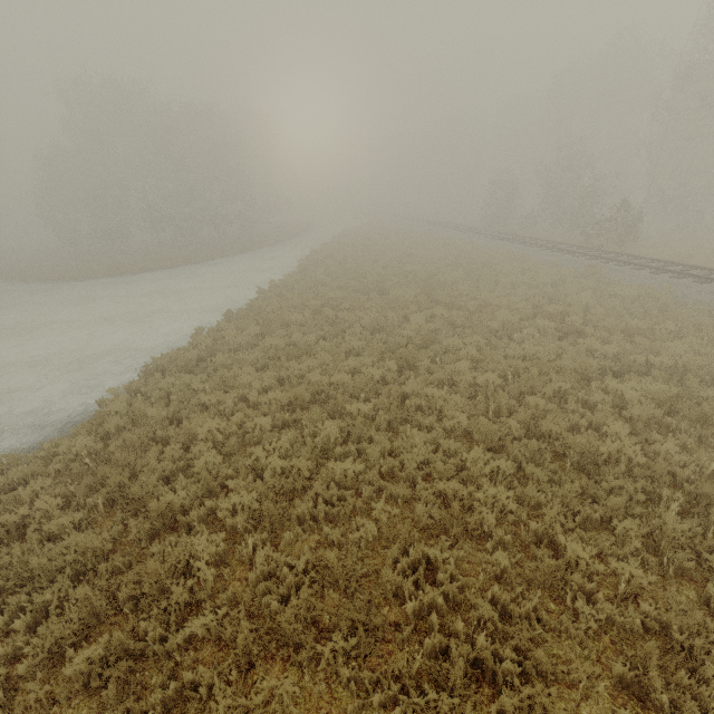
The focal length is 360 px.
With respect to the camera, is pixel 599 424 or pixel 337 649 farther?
pixel 599 424

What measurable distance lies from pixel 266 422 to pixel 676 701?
7168 mm

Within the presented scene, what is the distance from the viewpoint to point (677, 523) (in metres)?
4.93

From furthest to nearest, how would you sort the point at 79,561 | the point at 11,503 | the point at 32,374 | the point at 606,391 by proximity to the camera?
1. the point at 32,374
2. the point at 606,391
3. the point at 11,503
4. the point at 79,561

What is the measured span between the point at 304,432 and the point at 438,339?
20.2 ft

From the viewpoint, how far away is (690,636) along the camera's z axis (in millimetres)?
4109

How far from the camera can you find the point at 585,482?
5898 millimetres

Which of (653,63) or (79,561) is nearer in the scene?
(79,561)

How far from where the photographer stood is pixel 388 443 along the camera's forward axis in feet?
23.9

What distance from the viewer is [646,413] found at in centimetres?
737

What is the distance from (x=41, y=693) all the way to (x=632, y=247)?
102 feet

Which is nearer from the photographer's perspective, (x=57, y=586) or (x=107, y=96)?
(x=57, y=586)

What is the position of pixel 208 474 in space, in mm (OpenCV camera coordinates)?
(-2751, 2174, 6594)

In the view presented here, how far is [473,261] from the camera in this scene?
2305cm

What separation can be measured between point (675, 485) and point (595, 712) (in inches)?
170

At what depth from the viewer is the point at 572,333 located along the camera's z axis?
11945mm

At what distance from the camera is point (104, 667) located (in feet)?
13.2

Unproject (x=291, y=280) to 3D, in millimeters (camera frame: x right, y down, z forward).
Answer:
(-3833, -4489, 20969)

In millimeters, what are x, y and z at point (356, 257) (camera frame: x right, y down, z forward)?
(-42, -7508, 26844)

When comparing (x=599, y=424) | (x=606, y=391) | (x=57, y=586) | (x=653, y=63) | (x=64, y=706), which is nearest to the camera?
(x=64, y=706)

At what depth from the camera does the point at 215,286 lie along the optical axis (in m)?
24.6
